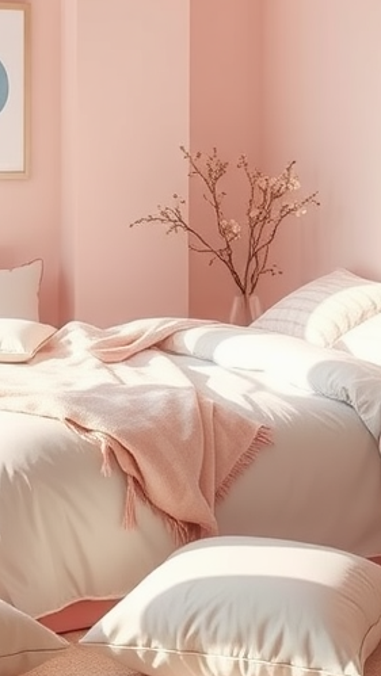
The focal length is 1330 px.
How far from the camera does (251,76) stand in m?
6.20

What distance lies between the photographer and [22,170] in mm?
5746

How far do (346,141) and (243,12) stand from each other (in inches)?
37.9

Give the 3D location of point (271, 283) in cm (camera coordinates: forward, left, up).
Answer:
(622, -38, 25)

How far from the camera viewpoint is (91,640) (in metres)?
3.04

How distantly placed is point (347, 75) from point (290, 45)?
503 mm

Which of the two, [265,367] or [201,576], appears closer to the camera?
[201,576]

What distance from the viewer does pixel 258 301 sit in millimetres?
5709

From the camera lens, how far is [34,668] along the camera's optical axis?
310cm

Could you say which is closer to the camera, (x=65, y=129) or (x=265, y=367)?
(x=265, y=367)

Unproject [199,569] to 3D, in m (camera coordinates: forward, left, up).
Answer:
(3.10, -0.02, -0.53)

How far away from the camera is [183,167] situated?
589 cm

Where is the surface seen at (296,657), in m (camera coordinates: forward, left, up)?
(2.88, -0.22, -0.67)

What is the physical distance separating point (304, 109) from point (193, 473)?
109 inches

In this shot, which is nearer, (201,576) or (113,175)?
(201,576)

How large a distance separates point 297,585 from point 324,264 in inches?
117

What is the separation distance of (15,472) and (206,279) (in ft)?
9.79

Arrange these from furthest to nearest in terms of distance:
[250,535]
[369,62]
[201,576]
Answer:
[369,62] > [250,535] > [201,576]

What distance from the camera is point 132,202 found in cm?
581

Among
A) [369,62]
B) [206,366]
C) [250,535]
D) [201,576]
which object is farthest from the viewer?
[369,62]

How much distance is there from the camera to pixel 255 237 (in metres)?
6.06

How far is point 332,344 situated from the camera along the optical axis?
473 cm

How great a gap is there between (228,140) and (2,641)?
3673 millimetres
